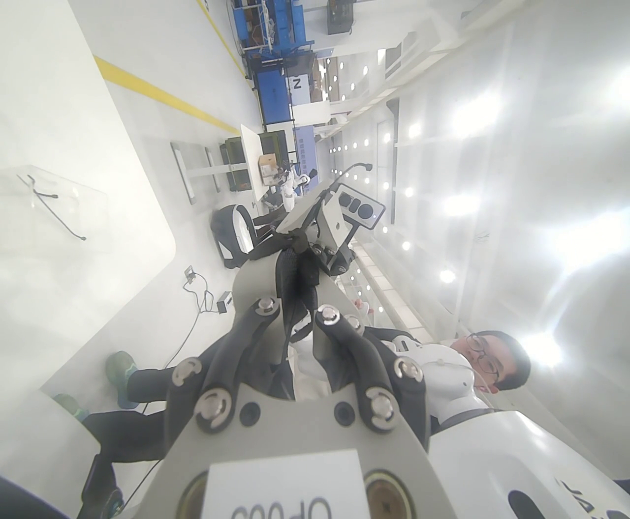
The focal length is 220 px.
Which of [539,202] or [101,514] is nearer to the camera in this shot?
[101,514]

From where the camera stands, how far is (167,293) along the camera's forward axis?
149.5 centimetres

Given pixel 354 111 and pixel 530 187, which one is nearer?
pixel 530 187

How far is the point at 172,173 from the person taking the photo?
5.834 ft

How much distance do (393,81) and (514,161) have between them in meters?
3.30

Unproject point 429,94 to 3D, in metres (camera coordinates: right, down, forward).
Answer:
(2.649, -3.419, 4.593)

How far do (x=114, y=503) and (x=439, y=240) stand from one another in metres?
5.51

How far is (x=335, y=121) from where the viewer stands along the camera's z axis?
266.86 inches

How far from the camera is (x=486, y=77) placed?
358.0 centimetres

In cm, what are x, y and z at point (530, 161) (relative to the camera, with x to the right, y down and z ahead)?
(328.1, -138.7, 315.6)

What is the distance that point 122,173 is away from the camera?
0.41 m

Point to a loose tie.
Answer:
[54, 211]

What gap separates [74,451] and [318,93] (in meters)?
7.59

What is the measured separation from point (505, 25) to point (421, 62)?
1364 millimetres

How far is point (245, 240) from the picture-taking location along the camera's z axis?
2496 millimetres

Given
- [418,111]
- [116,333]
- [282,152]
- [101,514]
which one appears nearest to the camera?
[101,514]

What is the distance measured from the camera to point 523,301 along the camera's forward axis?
3.45 metres

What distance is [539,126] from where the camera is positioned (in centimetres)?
303.1
